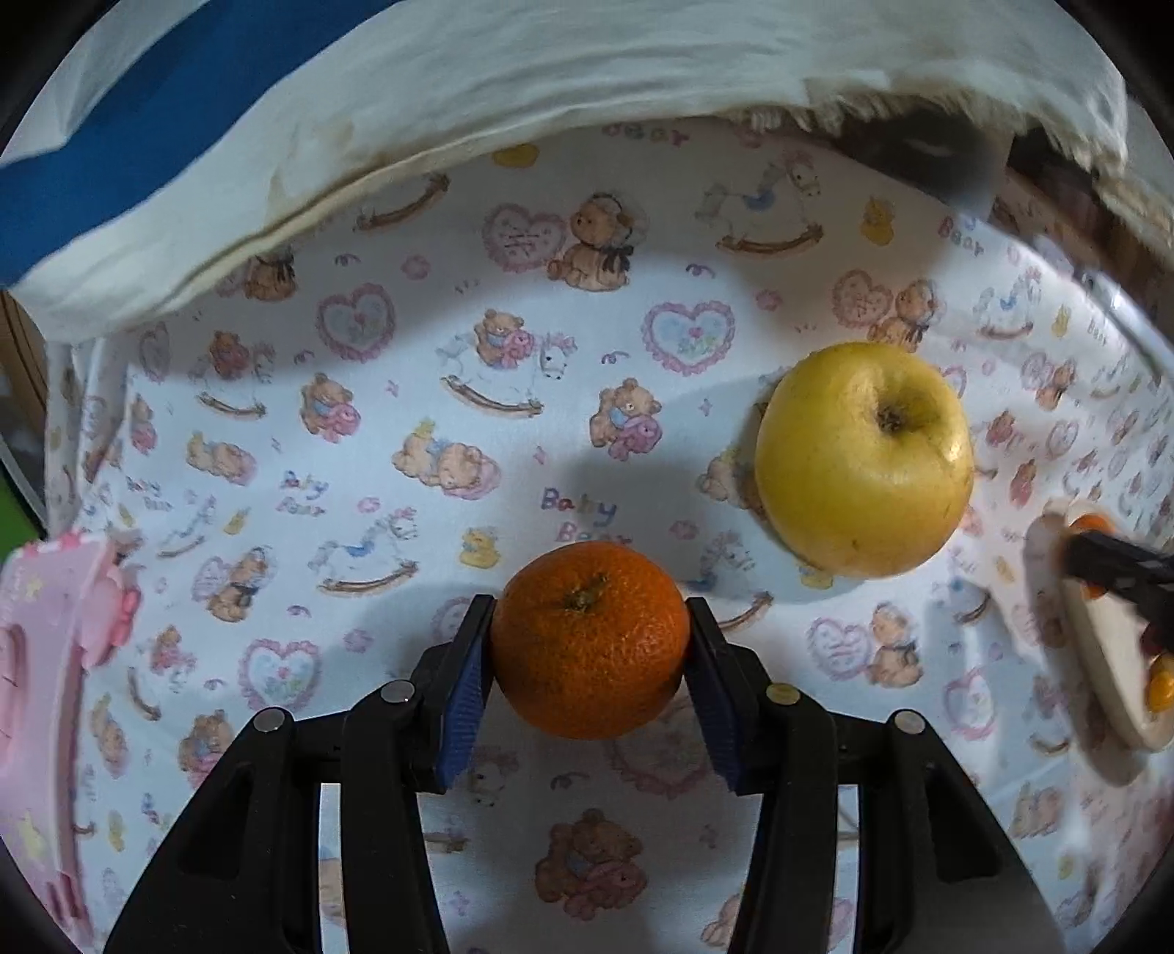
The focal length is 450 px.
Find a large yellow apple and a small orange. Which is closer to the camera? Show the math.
Large yellow apple: at (862, 459), depth ≈ 11.4 cm
Small orange: at (588, 634), depth ≈ 8.9 cm
Comparison: 8.9 < 11.4
Closer to the camera: small orange
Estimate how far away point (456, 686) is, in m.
0.076
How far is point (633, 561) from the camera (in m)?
0.104
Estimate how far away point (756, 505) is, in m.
0.183
